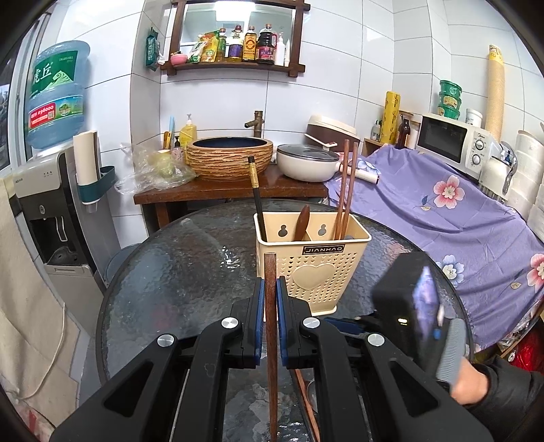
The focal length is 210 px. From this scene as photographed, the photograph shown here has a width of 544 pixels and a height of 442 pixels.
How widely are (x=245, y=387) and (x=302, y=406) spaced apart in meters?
0.076

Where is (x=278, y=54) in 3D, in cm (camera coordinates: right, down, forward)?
(3.4, -90.0, 79.7)

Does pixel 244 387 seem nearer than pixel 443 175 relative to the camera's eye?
Yes

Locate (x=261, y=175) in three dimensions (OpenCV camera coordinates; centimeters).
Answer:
(-4.5, -23.6, 90.1)

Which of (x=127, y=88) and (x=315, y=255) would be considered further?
(x=127, y=88)

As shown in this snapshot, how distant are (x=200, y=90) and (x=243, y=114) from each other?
28.2cm

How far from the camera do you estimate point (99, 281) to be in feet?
1.949

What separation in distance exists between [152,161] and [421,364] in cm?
90.5

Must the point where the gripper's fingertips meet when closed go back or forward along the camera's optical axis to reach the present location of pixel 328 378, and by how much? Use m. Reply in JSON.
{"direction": "back", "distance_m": 0.080}

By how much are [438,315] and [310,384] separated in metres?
0.190

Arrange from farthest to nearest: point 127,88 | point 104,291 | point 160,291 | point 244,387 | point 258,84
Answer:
point 258,84 > point 104,291 > point 127,88 > point 160,291 > point 244,387

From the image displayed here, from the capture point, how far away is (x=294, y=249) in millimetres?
228

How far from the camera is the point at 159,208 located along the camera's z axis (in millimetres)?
748

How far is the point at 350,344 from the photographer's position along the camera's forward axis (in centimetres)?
7.1

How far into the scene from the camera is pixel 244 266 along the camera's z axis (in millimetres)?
415

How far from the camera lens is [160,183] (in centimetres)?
73.2

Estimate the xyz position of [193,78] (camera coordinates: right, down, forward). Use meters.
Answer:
(-0.418, -0.806, 0.844)

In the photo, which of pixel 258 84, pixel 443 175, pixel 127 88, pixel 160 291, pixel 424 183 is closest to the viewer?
pixel 160 291

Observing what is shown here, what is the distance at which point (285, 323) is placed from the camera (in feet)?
0.263

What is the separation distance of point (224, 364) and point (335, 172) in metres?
0.907

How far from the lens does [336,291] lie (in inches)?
11.52

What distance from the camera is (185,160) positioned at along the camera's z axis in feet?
2.711

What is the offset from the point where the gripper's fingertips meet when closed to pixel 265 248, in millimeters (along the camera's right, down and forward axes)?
(-7, -14, 91)

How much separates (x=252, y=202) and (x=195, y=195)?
0.773 ft

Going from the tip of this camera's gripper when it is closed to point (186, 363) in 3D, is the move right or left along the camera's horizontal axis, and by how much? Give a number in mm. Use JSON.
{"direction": "left", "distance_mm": 33}

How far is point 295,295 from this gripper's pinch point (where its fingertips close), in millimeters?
163

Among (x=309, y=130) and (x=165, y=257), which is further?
(x=309, y=130)
